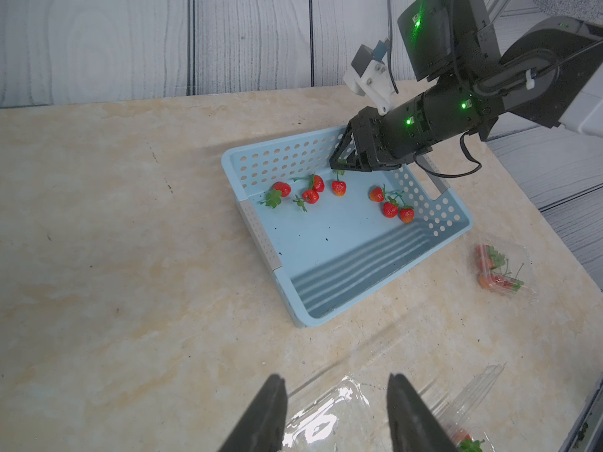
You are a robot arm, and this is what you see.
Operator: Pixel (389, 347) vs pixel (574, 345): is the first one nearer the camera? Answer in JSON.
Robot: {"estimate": true}
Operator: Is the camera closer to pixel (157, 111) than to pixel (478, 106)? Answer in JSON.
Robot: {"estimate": false}
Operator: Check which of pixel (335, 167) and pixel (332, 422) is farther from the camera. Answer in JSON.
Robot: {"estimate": "pixel (335, 167)"}
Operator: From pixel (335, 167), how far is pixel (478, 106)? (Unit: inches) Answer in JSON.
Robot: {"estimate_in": 6.7}
